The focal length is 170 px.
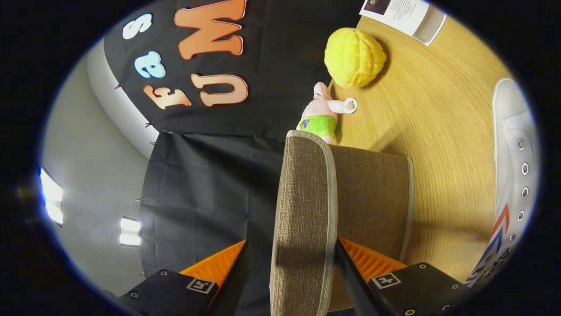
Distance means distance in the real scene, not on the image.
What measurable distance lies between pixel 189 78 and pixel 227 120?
1.427 ft

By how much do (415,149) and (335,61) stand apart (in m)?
0.243

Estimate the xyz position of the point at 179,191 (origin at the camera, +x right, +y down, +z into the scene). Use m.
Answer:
(-0.701, 0.247, 1.018)

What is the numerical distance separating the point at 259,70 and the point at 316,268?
2.673ft

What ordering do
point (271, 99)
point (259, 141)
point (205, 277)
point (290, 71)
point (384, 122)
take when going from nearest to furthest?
point (205, 277)
point (384, 122)
point (290, 71)
point (271, 99)
point (259, 141)

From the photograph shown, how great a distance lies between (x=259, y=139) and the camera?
121.5 cm

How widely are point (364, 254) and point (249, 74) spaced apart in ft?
2.756

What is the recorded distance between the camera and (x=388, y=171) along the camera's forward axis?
18.9 cm

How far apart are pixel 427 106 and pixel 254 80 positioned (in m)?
0.756

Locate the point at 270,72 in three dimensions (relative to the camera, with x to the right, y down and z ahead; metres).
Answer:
(-0.051, -0.447, 0.695)

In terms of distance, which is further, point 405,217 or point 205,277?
point 405,217

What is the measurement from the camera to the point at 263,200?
3.322ft

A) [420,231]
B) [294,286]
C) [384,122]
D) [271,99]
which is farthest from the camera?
[271,99]

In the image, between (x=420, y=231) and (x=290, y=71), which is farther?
(x=290, y=71)

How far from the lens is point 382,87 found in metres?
0.276

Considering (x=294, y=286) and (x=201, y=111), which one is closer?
(x=294, y=286)

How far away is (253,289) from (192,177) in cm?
93.7

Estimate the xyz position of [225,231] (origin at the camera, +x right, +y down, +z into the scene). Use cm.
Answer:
(-34.4, 50.2, 91.2)

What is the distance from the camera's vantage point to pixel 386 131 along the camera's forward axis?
0.898 ft

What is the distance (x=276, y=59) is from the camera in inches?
24.25

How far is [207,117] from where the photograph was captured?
3.518 feet

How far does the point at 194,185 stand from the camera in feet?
3.414

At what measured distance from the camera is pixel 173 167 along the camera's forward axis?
1.098 m
